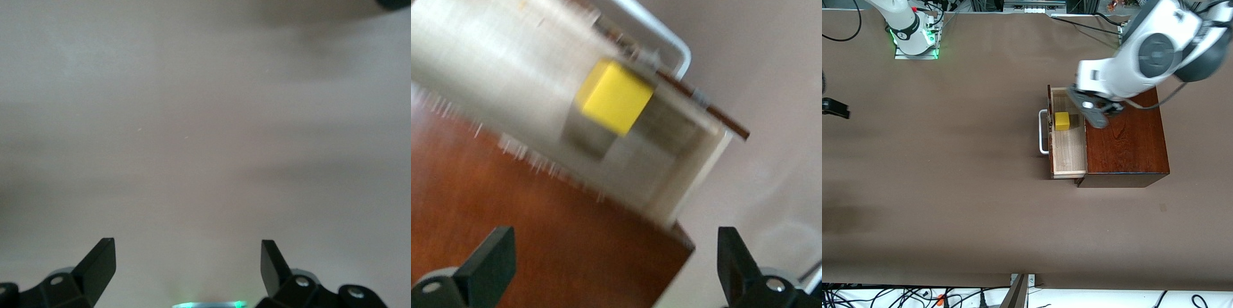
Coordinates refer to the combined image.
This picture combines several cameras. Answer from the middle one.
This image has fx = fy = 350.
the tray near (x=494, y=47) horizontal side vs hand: left
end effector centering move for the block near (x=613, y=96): 1.2 cm left, then 5.6 cm up
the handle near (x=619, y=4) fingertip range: 24.3 cm
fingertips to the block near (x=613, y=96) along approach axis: 15.2 cm
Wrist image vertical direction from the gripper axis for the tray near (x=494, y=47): up
